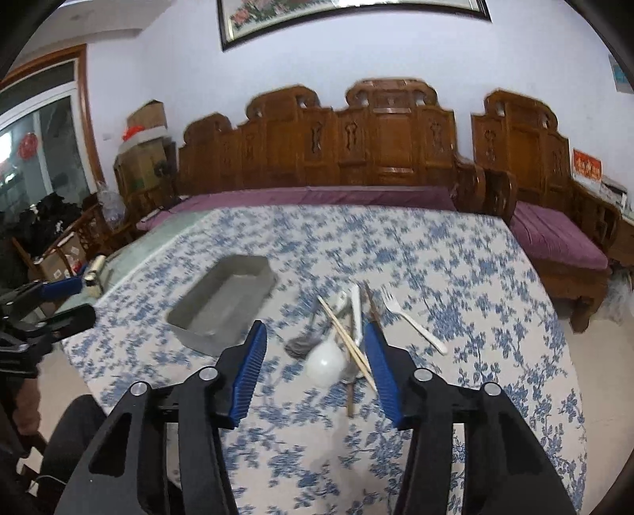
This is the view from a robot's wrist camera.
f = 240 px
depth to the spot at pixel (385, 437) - 21.4 cm
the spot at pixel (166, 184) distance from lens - 170.4 cm
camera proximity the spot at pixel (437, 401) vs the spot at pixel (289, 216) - The spot at pixel (437, 401)
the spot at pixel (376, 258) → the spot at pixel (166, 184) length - 196.1 cm
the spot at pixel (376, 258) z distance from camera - 50.6 cm
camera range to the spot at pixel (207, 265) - 58.0 cm
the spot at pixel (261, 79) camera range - 126.3 cm
